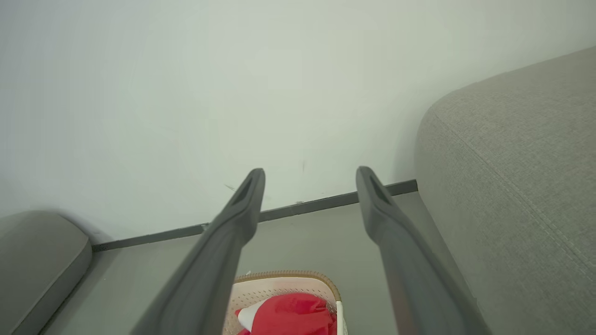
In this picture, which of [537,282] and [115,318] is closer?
[537,282]

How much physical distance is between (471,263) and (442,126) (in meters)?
0.208

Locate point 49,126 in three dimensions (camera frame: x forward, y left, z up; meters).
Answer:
(0.649, 0.743, 0.116)

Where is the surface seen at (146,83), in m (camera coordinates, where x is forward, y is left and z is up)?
(0.551, 0.369, 0.200)

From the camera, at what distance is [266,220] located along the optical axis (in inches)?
31.34

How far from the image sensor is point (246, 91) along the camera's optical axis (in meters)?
0.542

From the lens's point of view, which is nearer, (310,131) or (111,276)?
(310,131)

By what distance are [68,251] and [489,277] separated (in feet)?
3.826

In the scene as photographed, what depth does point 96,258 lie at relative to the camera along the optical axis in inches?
39.06

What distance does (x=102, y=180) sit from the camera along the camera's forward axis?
2.518ft

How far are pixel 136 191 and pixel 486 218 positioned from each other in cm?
93.8

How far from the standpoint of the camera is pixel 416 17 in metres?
0.423

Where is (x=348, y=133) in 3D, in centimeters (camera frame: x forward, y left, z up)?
(58.3, -12.7, 8.0)

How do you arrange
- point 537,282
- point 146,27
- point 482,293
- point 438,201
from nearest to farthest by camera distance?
point 537,282
point 482,293
point 438,201
point 146,27

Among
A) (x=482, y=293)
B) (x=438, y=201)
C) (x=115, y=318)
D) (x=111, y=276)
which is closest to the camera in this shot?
(x=482, y=293)

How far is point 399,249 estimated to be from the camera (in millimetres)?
69

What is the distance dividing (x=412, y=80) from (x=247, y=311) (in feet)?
1.898

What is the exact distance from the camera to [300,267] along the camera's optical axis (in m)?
0.613

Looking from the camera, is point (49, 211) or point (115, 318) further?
point (49, 211)

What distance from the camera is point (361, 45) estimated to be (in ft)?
1.513

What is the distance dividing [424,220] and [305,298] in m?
0.363

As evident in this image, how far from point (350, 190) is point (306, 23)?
0.457 metres

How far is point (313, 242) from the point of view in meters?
0.664
